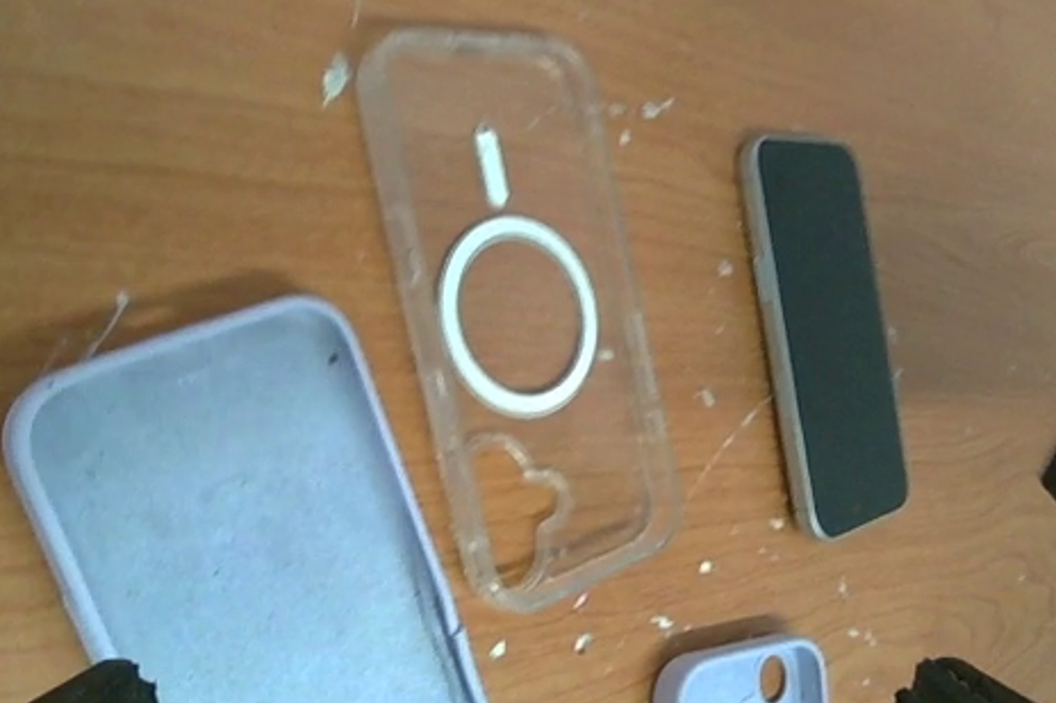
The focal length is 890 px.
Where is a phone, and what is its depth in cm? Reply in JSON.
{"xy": [804, 187], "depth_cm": 32.8}
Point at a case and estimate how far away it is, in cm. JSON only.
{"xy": [481, 119], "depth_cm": 24.6}
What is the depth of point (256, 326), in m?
0.20
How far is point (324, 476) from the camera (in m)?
0.21
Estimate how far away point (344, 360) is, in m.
0.21
